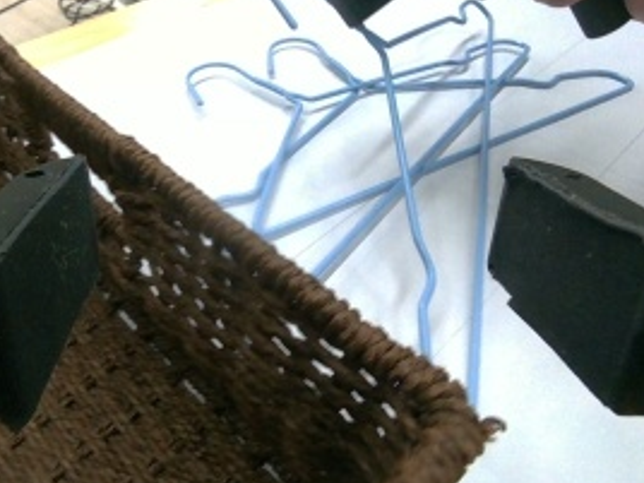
<question>Estimate the distance that separates the spot at pixel (443,30) and the spot at pixel (445,205).
(A) 0.14 metres
(B) 0.24 metres</question>
<answer>B</answer>
<question>How far off is the spot at pixel (227,32) from whoever took this picture?
(A) 0.48 metres
(B) 0.23 metres</question>
<answer>A</answer>
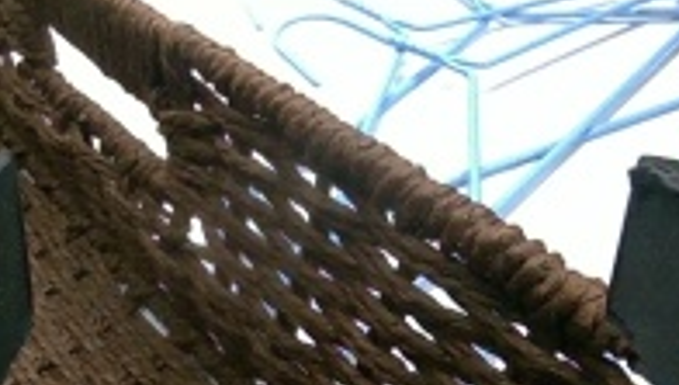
<question>Estimate the distance that separates the spot at pixel (424,209) and the spot at pixel (562,313).
(A) 0.03 metres
(B) 0.06 metres
(C) 0.02 metres
(D) 0.12 metres</question>
<answer>A</answer>
<question>How far off is the spot at pixel (157,95) from whoever took this picture?
(A) 0.10 metres
(B) 0.41 metres
(C) 0.20 metres</question>
<answer>C</answer>
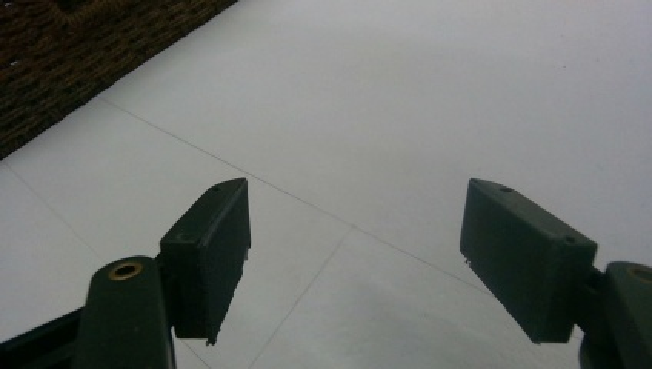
<question>Estimate the distance that separates the spot at pixel (434,86) and the spot at pixel (182,89).
(A) 0.11 metres
(B) 0.03 metres
(C) 0.06 metres
(D) 0.21 metres</question>
<answer>D</answer>
<question>How far off is the spot at pixel (434,86) from whoever took this picture?
(A) 0.14 metres
(B) 0.24 metres
(C) 0.05 metres
(D) 0.08 metres</question>
<answer>B</answer>
